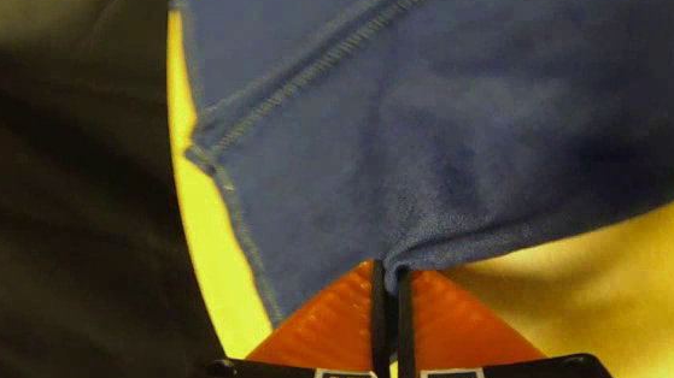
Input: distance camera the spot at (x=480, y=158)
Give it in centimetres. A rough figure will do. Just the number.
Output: 16
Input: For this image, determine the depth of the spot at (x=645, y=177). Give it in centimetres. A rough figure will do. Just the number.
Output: 12
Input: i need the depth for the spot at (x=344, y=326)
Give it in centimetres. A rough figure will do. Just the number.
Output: 11
